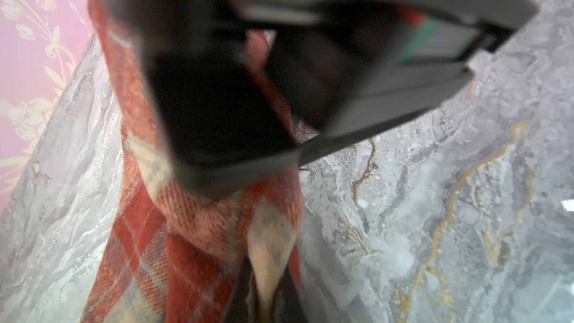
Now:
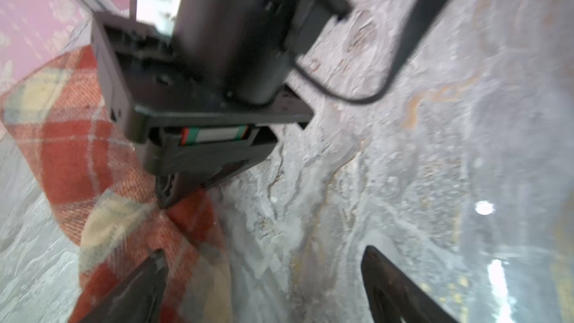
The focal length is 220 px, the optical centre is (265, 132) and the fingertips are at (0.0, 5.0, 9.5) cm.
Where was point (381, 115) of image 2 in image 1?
[557, 85]
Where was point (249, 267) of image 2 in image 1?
[328, 291]
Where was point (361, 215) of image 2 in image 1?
[521, 247]
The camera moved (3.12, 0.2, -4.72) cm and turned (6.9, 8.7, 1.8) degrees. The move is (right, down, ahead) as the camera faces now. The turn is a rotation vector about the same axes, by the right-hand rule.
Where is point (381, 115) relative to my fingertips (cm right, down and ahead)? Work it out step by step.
Match in image 1: (557, 85)
Lens distortion: small
Without the rotation = (557, 85) rotated by (-6.9, -8.7, -1.8) degrees = (475, 110)
Shift in x = 475 − 381 = 94 px
Pixels from centre = 475 − 265 = 210 px
Depth = (focal length × move right − pixels from centre × move ahead) ÷ shift = (220 × 3.12 − 210 × (-4.72)) ÷ 94 = (686.4 − (-991.2)) ÷ 94 = 1677.6 ÷ 94 = 17.8 cm
Right of the camera = (x − centre x) × depth ÷ focal length = (381 − 265) × 17.8 ÷ 220 = 9.4 cm
Down from the camera = (y − centre y) × depth ÷ focal length = (115 − 132) × 17.8 ÷ 220 = -1.4 cm
Offset = (right, down, depth) − fingertips = (9.4, -1.4, 17.8) − (0.0, 5.0, 9.5) = (9.4, -6.4, 8.3) cm
Between the fingers? no
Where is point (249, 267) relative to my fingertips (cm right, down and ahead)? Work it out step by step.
Match in image 1: (328, 291)
Lens distortion: small
Without the rotation = (328, 291) rotated by (-6.9, -8.7, -1.8) degrees = (303, 327)
Shift in y = 327 − 267 = 60 px
Pixels from centre = 327 − 132 = 195 px
Depth = (focal length × move down − pixels from centre × move ahead) ÷ shift = (220 × 0.2 − 195 × (-4.72)) ÷ 60 = (44 − (-920.4)) ÷ 60 = 964.4 ÷ 60 = 16.1 cm
Right of the camera ≈ -1.1 cm
Down from the camera ≈ 9.2 cm
Offset = (right, down, depth) − fingertips = (-1.1, 9.2, 16.1) − (0.0, 5.0, 9.5) = (-1.1, 4.2, 6.6) cm
Between the fingers? no
